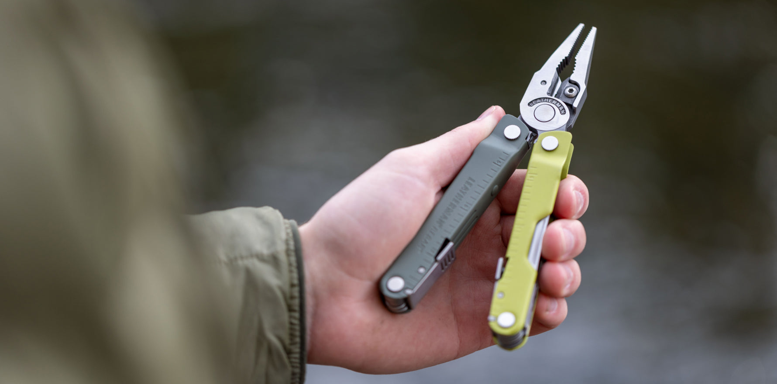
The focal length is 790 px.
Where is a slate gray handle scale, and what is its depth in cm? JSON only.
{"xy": [455, 214], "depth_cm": 34.4}
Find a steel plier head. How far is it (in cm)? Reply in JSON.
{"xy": [556, 92], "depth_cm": 38.1}
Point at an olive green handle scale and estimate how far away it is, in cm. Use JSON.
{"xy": [528, 241], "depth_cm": 32.9}
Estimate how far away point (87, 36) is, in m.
0.158
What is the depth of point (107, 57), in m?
0.159
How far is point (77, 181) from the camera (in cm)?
15.4
